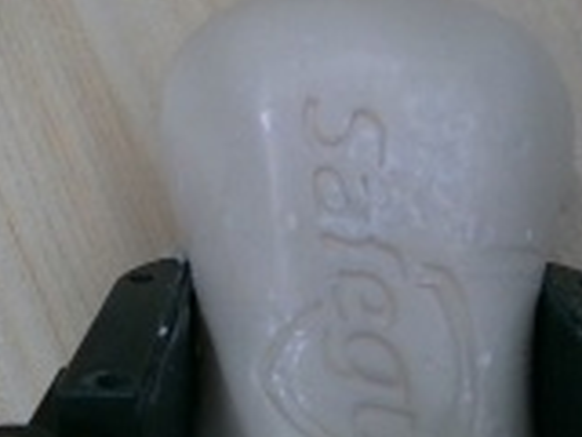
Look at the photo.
Query: Depth check: which is nearer the camera, the surface at <121, 406> or the surface at <70, 114>?
Result: surface at <121, 406>
Query: Estimate the distance between the camera and the surface at <296, 300>. (Unit: inches) Number only.
Result: 2.8
Query: Work out how far the surface at <340, 274> is from the camera's viewpoint. (Unit: inches) Number only.
Result: 2.8
Query: how far between the surface at <74, 151> and the surface at <70, 114>
(Unit: inches) Number only.
Result: 0.2
Query: How far off is the surface at <74, 151> from whoever took this picture (inches)? Number only.
Result: 4.8
